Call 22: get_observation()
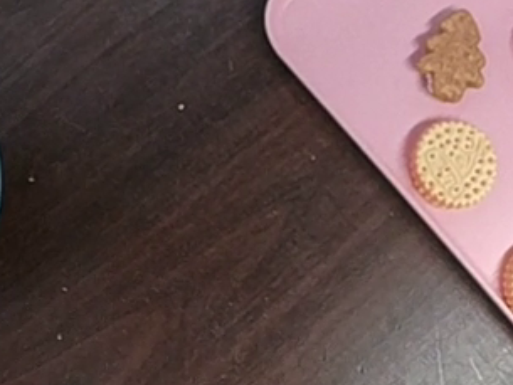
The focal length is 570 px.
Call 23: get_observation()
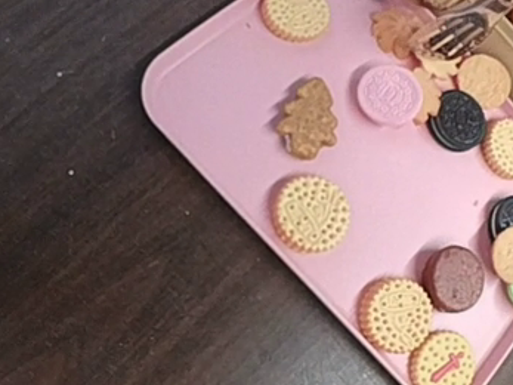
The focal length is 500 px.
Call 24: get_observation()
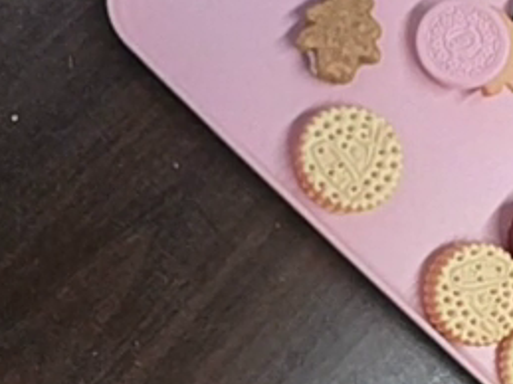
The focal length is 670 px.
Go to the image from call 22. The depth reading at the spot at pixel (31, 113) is 30.3 centimetres.
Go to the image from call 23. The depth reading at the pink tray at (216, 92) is 31.7 centimetres.
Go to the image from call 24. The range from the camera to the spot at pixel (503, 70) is 29.7 centimetres.
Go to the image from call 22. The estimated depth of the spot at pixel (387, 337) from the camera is 28.7 centimetres.
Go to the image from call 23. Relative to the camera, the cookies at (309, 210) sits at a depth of 30.1 centimetres.
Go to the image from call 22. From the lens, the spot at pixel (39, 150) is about 30.1 centimetres away.
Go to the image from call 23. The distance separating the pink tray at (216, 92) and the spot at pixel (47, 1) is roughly 14.1 centimetres.
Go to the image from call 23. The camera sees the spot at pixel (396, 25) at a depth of 34.8 centimetres.
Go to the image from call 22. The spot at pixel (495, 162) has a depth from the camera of 28.7 centimetres.
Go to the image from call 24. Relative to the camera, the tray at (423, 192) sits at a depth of 29.9 centimetres.
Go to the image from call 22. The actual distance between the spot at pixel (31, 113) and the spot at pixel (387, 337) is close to 23.0 centimetres.
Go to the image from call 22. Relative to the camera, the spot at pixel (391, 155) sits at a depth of 29.5 centimetres.
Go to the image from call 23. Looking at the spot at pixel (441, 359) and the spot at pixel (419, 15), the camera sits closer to the spot at pixel (441, 359).
